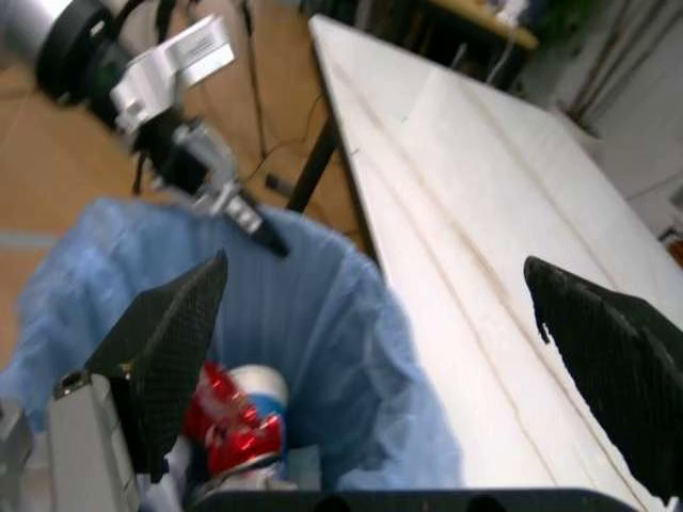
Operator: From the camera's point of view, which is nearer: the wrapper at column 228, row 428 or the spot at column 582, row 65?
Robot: the wrapper at column 228, row 428
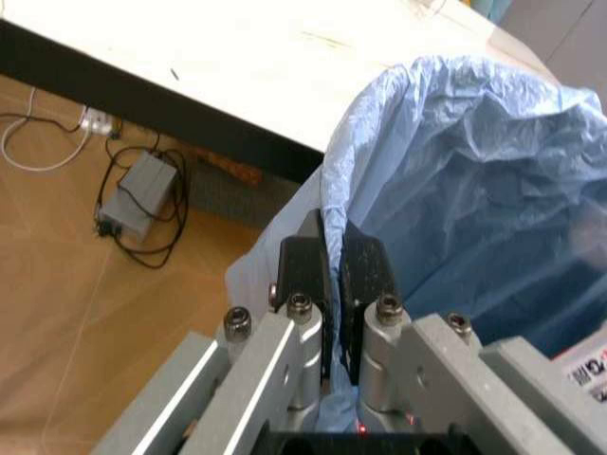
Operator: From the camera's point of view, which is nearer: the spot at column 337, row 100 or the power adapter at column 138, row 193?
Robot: the spot at column 337, row 100
